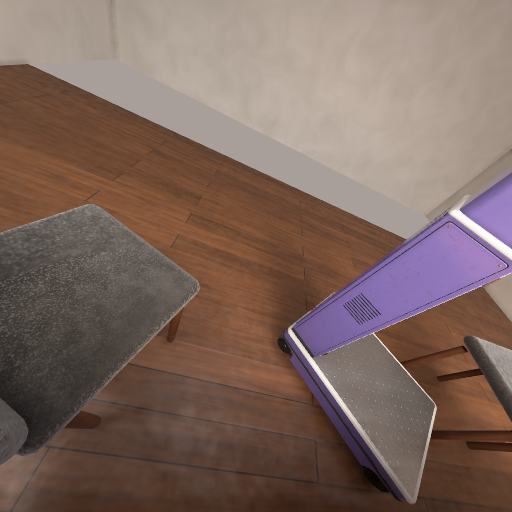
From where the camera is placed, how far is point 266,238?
1669 millimetres

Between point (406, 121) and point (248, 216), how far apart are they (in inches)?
124.17

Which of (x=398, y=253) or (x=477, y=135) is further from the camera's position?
(x=477, y=135)

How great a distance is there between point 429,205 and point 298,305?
13.939 feet

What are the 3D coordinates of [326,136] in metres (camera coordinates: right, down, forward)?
(1.162, -1.970, 3.282)

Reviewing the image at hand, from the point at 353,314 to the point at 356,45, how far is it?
11.598 ft

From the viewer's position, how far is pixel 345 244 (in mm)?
2111

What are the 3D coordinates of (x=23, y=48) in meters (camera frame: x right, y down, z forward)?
(-2.171, -1.938, 1.859)

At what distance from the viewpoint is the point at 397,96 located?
2830 millimetres

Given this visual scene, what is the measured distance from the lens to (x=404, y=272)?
0.561 metres

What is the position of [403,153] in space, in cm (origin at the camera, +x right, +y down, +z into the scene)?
(246.5, -171.3, 332.7)

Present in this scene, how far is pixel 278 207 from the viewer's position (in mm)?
2057

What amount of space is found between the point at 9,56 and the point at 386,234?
4.352 metres

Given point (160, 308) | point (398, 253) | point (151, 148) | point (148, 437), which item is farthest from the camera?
point (151, 148)

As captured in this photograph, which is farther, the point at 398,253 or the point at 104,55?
the point at 104,55

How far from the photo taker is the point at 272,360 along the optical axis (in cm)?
105.5

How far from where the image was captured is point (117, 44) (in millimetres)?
2786

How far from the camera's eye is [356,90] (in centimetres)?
283.6

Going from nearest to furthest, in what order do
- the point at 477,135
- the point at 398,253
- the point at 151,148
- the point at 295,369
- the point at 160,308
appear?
the point at 160,308
the point at 398,253
the point at 295,369
the point at 151,148
the point at 477,135

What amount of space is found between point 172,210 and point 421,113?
12.530 feet

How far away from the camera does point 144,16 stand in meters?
2.567

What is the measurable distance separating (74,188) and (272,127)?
118.01 inches

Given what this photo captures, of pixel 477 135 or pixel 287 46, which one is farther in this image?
pixel 477 135
